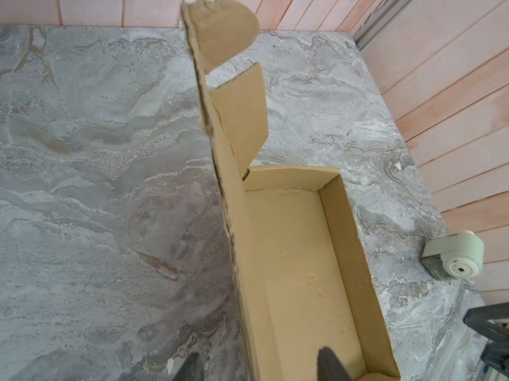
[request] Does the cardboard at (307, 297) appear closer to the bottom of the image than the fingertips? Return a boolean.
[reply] False
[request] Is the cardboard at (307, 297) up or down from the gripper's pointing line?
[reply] Down
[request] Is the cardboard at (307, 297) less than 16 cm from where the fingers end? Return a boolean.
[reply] False
